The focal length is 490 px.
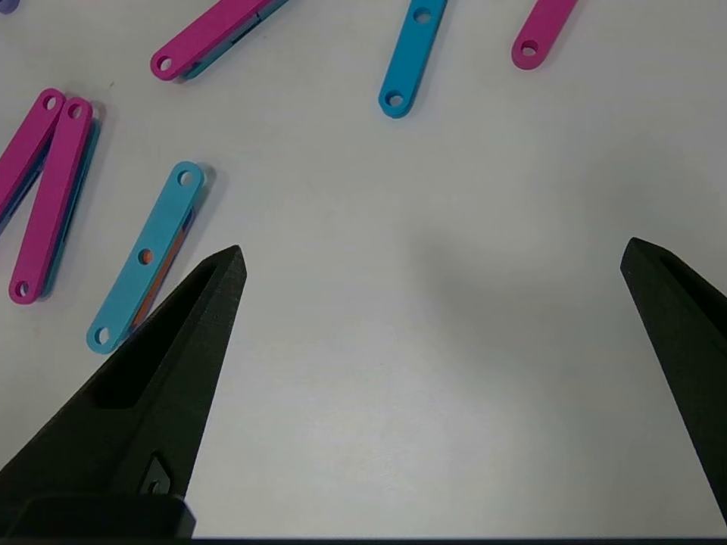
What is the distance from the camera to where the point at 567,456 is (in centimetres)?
22.7

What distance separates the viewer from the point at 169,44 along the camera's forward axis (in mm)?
300

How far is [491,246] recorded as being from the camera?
0.251 meters

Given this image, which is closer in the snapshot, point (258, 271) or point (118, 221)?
point (258, 271)

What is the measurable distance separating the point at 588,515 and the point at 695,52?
0.236m

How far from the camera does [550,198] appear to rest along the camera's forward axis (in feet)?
0.811

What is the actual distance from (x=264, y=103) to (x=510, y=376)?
0.679 ft

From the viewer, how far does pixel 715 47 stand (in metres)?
0.239

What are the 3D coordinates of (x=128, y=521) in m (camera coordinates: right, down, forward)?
(-0.030, 0.031, 0.063)

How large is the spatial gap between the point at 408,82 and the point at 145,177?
0.167 m

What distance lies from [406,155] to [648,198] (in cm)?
12.6

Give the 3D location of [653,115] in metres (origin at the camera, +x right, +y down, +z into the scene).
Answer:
(0.148, -0.080, 0.241)

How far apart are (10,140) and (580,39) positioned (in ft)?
1.170

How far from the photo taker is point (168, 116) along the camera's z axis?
310mm

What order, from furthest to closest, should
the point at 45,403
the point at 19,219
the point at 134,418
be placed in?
the point at 19,219 > the point at 45,403 > the point at 134,418

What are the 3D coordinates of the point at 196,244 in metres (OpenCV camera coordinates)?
(-0.096, -0.016, 0.292)

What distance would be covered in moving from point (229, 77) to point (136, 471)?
0.905 feet

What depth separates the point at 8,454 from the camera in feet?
0.996

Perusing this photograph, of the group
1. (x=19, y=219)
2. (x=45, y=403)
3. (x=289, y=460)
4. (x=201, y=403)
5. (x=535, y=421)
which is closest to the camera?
(x=201, y=403)

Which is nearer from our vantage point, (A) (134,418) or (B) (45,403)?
(A) (134,418)

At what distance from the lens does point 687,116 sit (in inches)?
9.33

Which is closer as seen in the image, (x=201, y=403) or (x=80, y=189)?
(x=201, y=403)

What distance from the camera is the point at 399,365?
0.830ft
